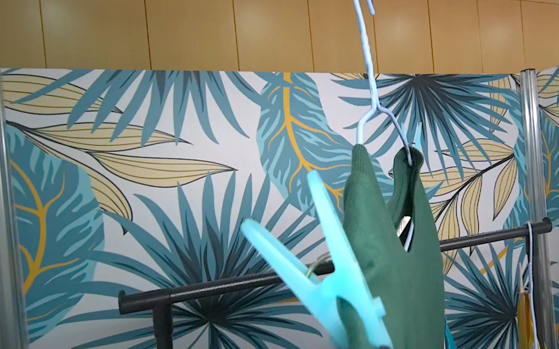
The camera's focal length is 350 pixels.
At what distance from the camera does the spot at (x=488, y=200) appear, in mm? Leave out the unit.
898
Out of the spot at (x=190, y=106) and the spot at (x=499, y=89), which one is the farther away?
spot at (x=499, y=89)
Which is the more distant of the spot at (x=136, y=194) and the spot at (x=533, y=80)?
spot at (x=533, y=80)
the depth at the spot at (x=187, y=115), in mm? Leave out the unit.
770
What is the distance between the camera and the spot at (x=245, y=265), in mm? Leave out the unit.
795
